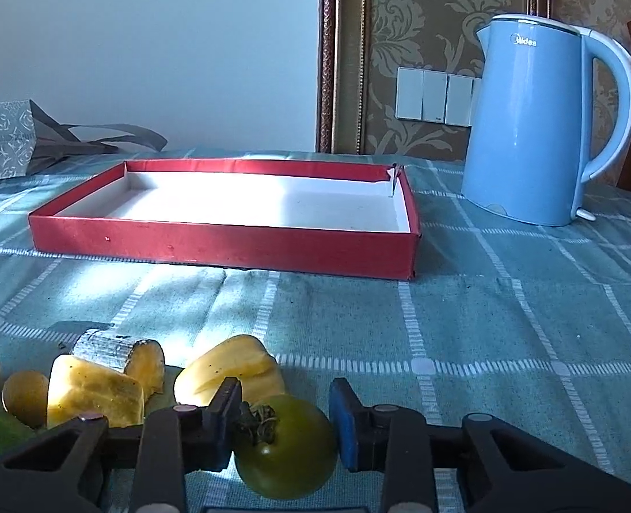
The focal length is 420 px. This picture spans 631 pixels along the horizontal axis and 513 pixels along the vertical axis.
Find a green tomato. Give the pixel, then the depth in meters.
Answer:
(285, 458), 0.106 meters

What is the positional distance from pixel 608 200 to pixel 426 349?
1.779ft

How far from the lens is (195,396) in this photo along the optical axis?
0.17 m

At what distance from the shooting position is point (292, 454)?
106 mm

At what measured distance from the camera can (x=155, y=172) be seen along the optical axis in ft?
1.55

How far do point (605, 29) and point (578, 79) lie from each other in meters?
0.50

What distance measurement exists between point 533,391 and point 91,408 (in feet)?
0.69

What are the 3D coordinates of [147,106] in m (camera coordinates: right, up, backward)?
(-0.318, 0.293, -0.751)

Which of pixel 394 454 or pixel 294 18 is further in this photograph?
pixel 294 18

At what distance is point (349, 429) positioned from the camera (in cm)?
9.7

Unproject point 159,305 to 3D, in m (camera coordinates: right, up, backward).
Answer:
(-0.099, -0.030, -0.260)

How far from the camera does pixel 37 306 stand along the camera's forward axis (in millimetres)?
250

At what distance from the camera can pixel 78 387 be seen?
0.453 ft

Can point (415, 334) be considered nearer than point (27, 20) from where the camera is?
Yes

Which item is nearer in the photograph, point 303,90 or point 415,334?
point 415,334

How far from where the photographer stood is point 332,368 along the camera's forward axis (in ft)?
0.71

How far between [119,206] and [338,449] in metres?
0.37

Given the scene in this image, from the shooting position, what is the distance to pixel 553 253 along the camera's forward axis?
14.47 inches
